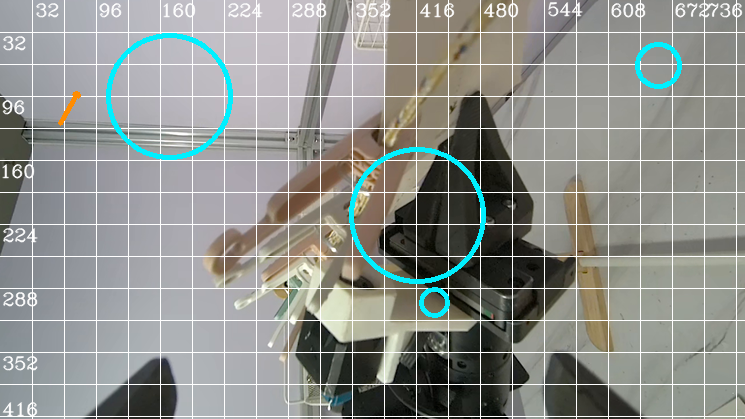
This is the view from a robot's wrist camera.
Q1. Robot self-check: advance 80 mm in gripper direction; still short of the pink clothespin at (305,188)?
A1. nope

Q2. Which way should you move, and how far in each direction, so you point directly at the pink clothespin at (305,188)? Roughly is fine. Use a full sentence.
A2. The alignment correction needed for the pink clothespin at (305,188) in the end effector's frame is 17 mm left and 21 mm up.

